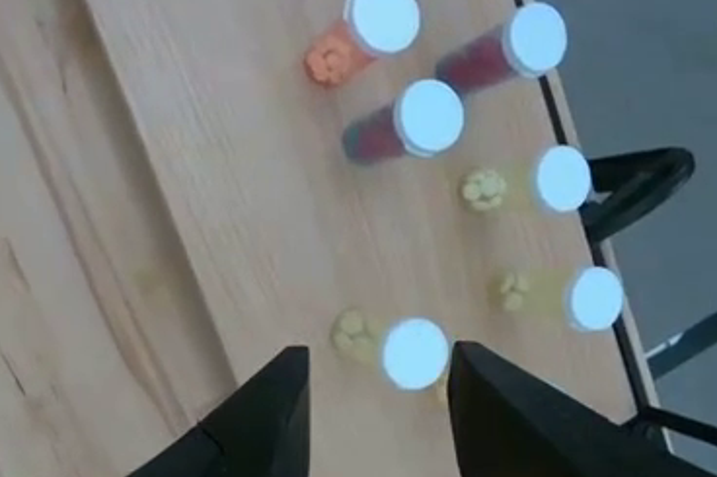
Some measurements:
Can you tell how far the red white-capped medicine bottle at (x=414, y=127) is from the camera?
A) 41.5 cm B) 22.8 cm
Answer: B
Quick check: width of the red white-capped medicine bottle at (x=414, y=127) in cm?
Answer: 2.3 cm
